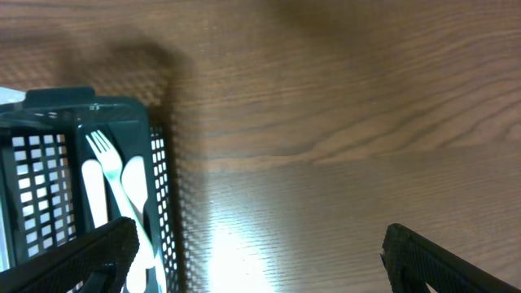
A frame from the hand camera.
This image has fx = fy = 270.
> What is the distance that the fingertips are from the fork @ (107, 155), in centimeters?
25.6 centimeters
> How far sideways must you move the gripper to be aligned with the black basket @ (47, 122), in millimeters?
Left: 202 millimeters
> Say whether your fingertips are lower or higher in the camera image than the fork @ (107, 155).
Lower
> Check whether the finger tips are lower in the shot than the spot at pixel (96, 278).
No
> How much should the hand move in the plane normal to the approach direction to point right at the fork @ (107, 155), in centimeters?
Left: 16.6 centimeters, down: 5.8 centimeters
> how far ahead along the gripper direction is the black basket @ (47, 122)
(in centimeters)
16.2 centimeters
